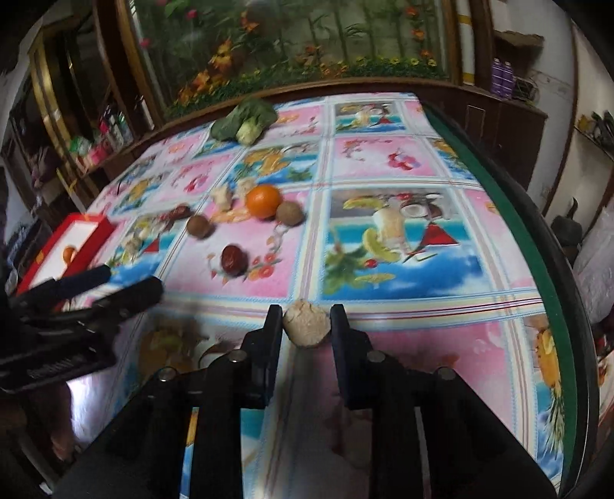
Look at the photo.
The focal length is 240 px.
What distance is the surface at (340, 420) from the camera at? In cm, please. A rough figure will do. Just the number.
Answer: 10
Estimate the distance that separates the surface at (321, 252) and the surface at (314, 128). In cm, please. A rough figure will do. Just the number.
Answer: 30
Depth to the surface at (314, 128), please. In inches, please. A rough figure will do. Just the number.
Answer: 15
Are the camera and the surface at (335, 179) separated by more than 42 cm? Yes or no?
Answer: no
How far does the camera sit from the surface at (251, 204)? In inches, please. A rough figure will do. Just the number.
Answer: 8
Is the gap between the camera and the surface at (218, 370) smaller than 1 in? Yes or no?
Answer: no
